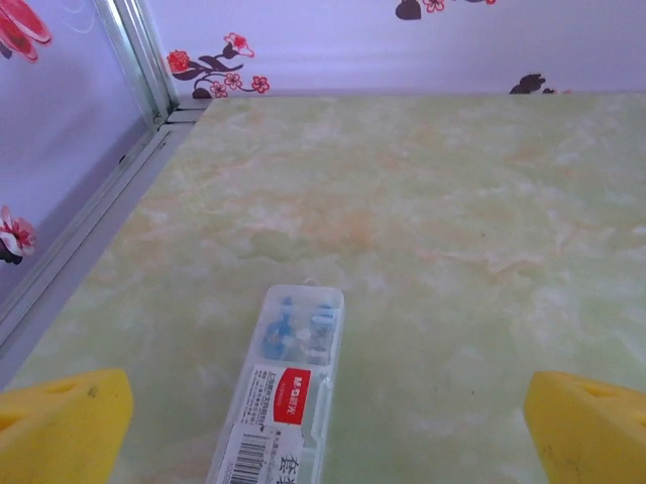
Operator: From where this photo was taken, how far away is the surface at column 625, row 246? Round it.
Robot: Roughly 23 cm from the viewpoint.
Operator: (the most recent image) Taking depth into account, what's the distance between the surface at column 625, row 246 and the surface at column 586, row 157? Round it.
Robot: I get 9 cm.
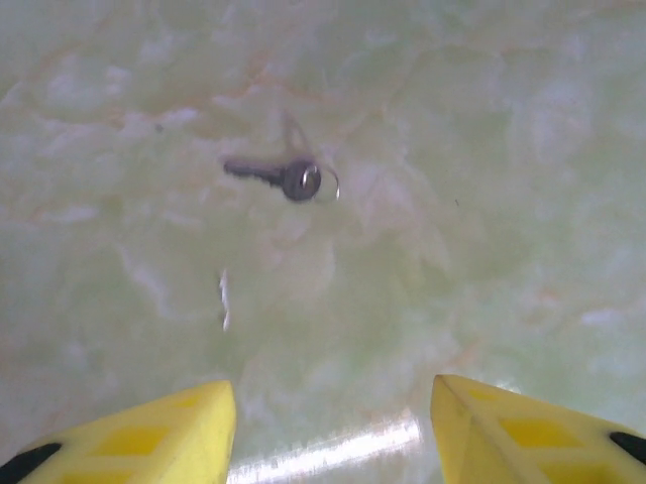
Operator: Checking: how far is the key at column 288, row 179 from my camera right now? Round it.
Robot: About 17 cm.
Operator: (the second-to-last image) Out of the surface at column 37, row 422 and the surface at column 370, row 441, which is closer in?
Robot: The surface at column 37, row 422 is the nearer one.
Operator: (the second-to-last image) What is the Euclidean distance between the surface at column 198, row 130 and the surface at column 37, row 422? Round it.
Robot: Roughly 34 cm in a straight line.
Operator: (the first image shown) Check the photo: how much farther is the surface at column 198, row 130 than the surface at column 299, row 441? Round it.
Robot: That's about 22 cm.
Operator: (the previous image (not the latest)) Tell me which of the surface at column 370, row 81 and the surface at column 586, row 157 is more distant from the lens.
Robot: Farther: the surface at column 370, row 81
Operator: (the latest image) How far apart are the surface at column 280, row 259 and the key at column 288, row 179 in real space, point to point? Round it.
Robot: Estimated: 4 cm.
